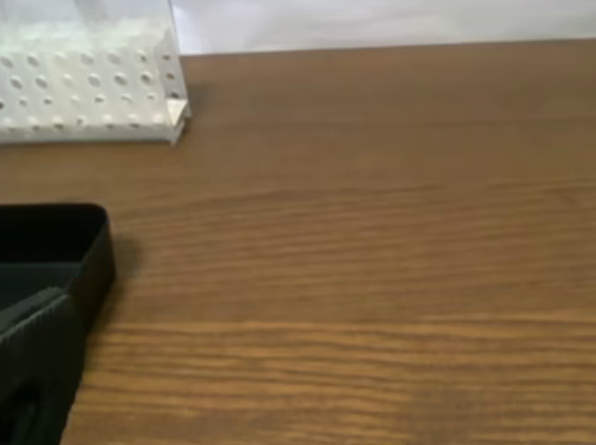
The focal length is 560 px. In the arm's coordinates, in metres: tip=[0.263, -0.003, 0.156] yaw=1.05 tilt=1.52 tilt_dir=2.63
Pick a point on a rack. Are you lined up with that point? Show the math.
Rack: pixel (65, 80)
Going straight down, the gripper lands: below the image
Offset right in the image ≈ -0.245 m
Offset up in the image ≈ 0.344 m
Image right, in the arm's axes = (cos(yaw), sin(yaw)) = (cos(1.05), sin(1.05)) = (0.498, 0.867)
Image up, in the arm's axes = (-sin(yaw), cos(yaw)) = (-0.867, 0.498)
Move = offset right × image right + offset up × image up = -0.245 × (0.498, 0.867) + 0.344 × (-0.867, 0.498) = (-0.420, -0.041) m
Target = tip + move = (0.263, -0.003) + (-0.420, -0.041) = (-0.157, -0.044) m
Length of the move = √((-0.420)² + (-0.041)²) = 0.422 m
Lined up (within 0.02 m)? 0.422 ≥ 0.02, so no
